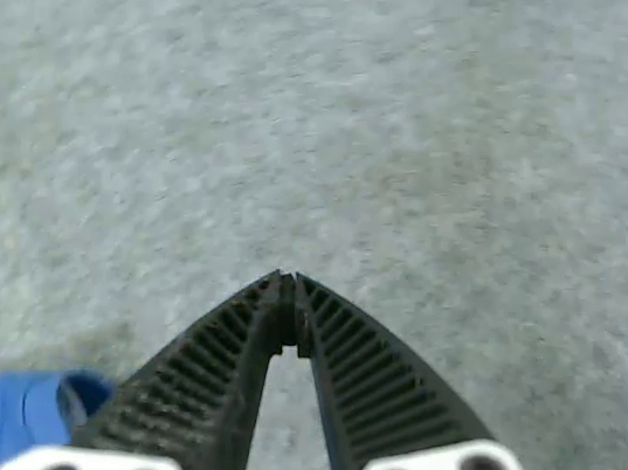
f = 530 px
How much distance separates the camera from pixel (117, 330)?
9.3 in
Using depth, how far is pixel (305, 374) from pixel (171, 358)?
5.4 in
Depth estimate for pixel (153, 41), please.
10.8 in
